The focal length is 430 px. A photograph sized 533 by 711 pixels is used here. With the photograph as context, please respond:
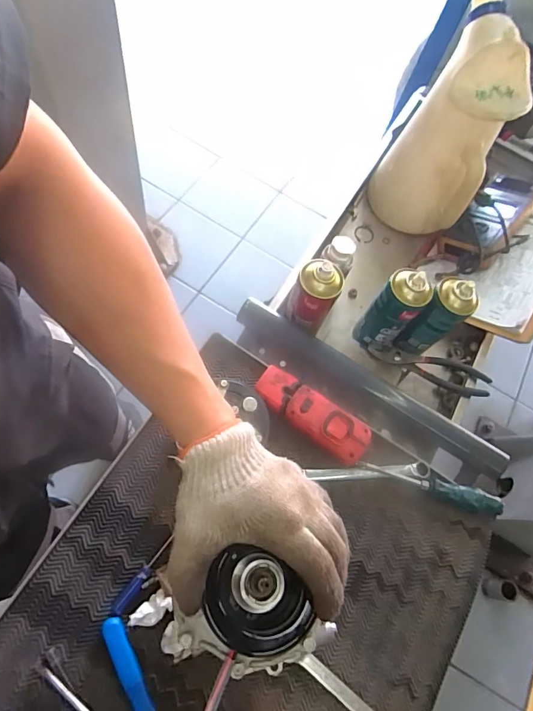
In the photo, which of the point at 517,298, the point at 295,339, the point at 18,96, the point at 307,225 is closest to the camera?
the point at 18,96

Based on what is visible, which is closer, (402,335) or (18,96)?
(18,96)

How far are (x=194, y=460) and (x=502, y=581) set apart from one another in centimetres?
135.9

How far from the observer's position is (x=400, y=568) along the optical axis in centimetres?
52.0

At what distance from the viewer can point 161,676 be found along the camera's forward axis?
452 mm

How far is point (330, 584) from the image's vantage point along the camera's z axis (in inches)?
12.32

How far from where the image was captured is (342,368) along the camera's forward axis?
66.5 centimetres

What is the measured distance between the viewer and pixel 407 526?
0.54 metres

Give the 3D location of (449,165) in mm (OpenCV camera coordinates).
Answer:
(302, -314, 718)

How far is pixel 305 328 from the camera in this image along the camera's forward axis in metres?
0.65

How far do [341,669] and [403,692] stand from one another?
0.07 m

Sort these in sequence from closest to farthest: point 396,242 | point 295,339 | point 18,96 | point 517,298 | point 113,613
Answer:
point 18,96
point 113,613
point 295,339
point 517,298
point 396,242

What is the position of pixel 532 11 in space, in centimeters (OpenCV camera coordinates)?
(72.2, -93.4, 118.5)

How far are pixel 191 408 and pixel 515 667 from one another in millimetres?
1469

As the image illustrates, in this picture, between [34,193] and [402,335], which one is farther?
[402,335]

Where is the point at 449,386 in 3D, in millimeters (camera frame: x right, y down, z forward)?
(286, 49, 673)

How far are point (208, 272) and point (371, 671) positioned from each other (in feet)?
4.40

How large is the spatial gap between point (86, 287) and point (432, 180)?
0.65m

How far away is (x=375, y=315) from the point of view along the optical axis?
0.66 metres

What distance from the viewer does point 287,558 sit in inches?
12.45

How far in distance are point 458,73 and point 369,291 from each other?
0.34 meters

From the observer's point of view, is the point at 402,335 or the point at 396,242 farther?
the point at 396,242

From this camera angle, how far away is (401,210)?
0.82 meters
